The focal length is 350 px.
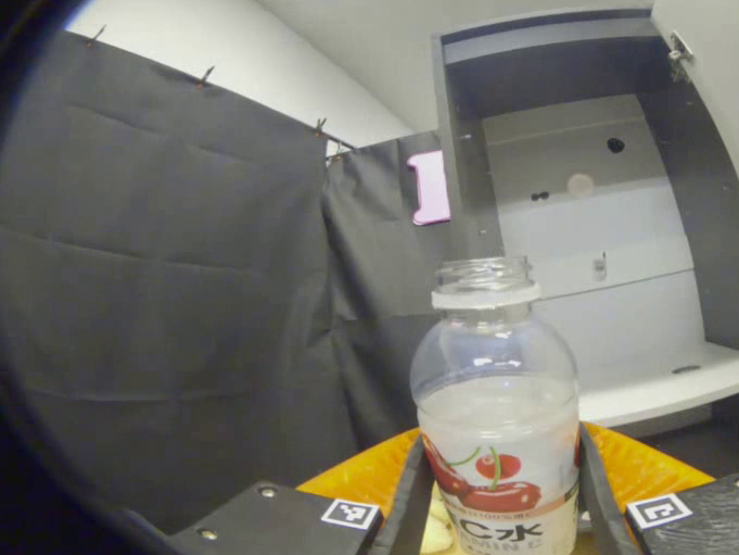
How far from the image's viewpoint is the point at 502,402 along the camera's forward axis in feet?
0.28

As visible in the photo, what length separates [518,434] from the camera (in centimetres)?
8.3

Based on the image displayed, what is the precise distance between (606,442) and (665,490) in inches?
1.50

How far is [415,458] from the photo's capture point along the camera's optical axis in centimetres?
10.8

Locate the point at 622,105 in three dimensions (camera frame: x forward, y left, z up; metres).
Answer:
(0.297, -0.297, 0.248)

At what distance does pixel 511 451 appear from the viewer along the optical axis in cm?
8.2

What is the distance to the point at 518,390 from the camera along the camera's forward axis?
8.6 centimetres

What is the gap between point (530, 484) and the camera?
81mm

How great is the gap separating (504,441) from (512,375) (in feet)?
0.07

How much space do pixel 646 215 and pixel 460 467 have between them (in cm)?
37.4

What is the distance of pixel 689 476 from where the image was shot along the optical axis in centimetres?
5.0

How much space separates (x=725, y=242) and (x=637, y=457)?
12.01 inches

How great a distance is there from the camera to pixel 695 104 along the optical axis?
7.28 inches

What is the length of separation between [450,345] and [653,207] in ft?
1.19

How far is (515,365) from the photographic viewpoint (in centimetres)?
8.8

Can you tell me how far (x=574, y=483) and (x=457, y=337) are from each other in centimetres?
7.5

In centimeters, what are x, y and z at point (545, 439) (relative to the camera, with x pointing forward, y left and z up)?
(8.2, -4.6, -5.6)

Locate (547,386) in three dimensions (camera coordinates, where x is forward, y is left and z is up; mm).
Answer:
(85, -48, -37)
